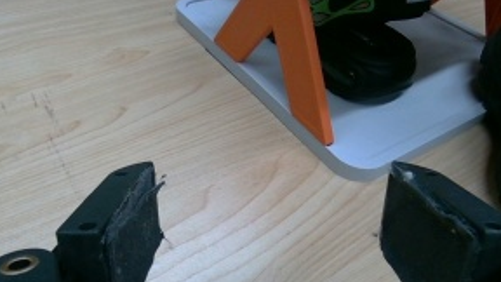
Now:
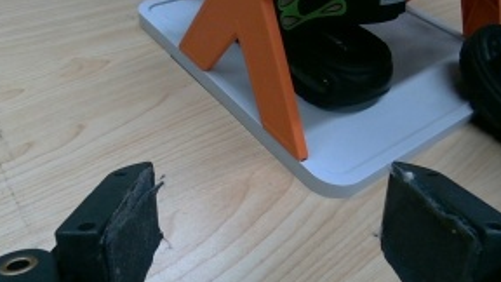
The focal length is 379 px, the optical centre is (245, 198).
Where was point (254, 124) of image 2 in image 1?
[284, 111]
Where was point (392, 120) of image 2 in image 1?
[414, 113]
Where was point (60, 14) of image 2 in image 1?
[103, 8]
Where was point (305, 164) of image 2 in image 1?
[331, 148]
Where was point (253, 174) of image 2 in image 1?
[281, 157]
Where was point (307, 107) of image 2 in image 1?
[333, 98]
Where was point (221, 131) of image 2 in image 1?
[252, 117]
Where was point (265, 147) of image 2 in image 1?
[292, 133]
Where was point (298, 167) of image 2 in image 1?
[324, 152]
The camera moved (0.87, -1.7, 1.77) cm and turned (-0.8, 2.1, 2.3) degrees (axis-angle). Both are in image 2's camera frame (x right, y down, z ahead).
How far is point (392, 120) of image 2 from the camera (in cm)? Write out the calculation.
In image 1: (414, 113)
Lens distortion: small
With the camera's turn undone = (414, 113) rotated by (0.8, -2.1, -2.3) degrees = (395, 102)
Disparity in y = 102 − 120 = -18 px
Pixels from centre = 102 − 198 = -96 px
Depth = (focal length × move down − pixels from centre × move ahead) ÷ disparity = (379 × (-1.7) − (-96) × 1.77) ÷ (-18) = (-644.3 − (-169.92)) ÷ (-18) = -474.38 ÷ (-18) = 26.4 cm
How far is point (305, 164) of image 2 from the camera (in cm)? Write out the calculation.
In image 1: (331, 148)
Lens distortion: small
With the camera's turn undone = (331, 148) rotated by (0.8, -2.1, -2.3) degrees = (315, 140)
Disparity in y = 140 − 164 = -24 px
Pixels from centre = 140 − 198 = -58 px
Depth = (focal length × move down − pixels from centre × move ahead) ÷ disparity = (379 × (-1.7) − (-58) × 1.77) ÷ (-24) = (-644.3 − (-102.66)) ÷ (-24) = -541.64 ÷ (-24) = 22.6 cm
